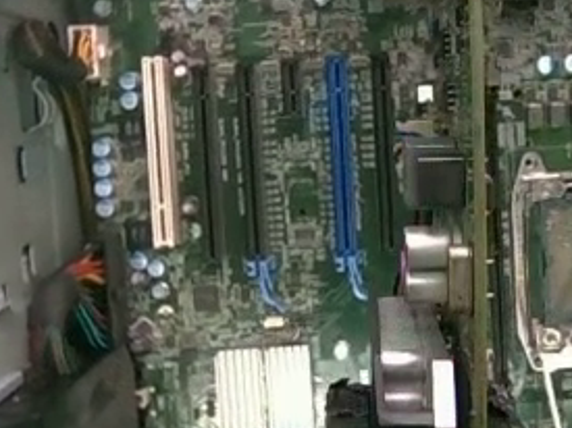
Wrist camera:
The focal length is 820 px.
Estimate the camera's range to pixel (310, 154).
0.38 metres or so.
Estimate the camera's range to pixel (26, 40).
0.32 metres or so.
Estimate the camera's range to pixel (92, 385).
0.33 metres or so.
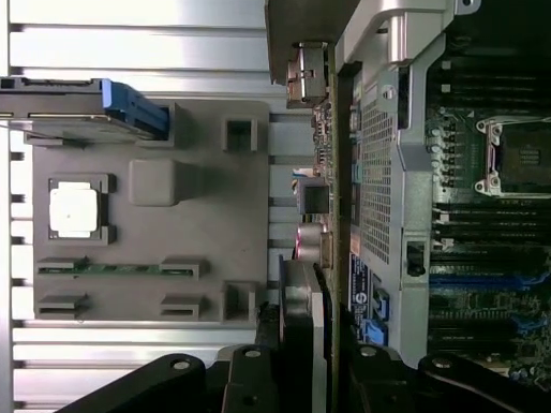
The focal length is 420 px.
Estimate the camera's range to pixel (443, 58).
0.36 metres or so.
Estimate the camera's range to pixel (484, 164).
0.38 metres or so.
Estimate the camera's range to pixel (50, 320).
0.41 metres or so.
